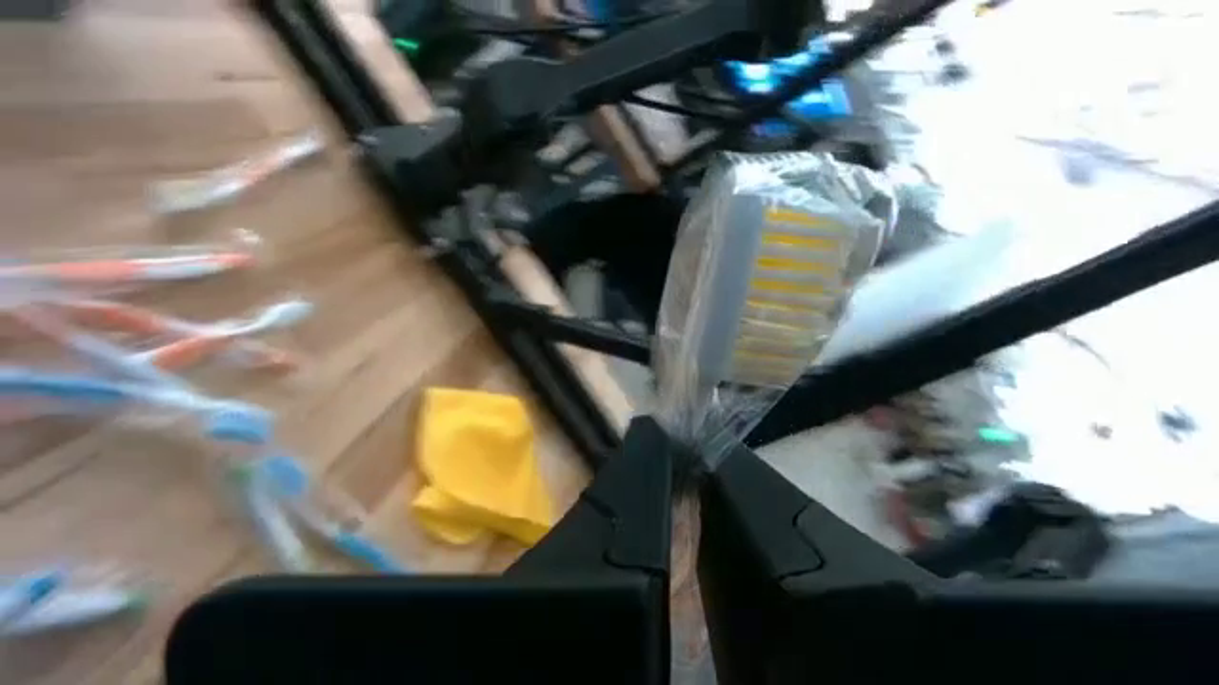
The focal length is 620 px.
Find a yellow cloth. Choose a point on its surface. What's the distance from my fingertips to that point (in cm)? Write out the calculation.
Where the fingertips would meet: pixel (670, 455), depth ≈ 11.0 cm
Yellow cloth: pixel (484, 493), depth ≈ 46.7 cm
Forward = object depth - fingertip depth = 46.7 - 11.0 = 35.7 cm
Right of the fingertips ≈ -10.7 cm
Down from the fingertips ≈ 9.2 cm
Straight-line distance = sqrt(forward^2 + right^2 + down^2) = sqrt(35.7^2 + (-10.7)^2 + 9.2^2) = 38.4 cm
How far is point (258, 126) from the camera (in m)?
0.468
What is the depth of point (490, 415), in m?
0.501
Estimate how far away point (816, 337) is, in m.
0.079
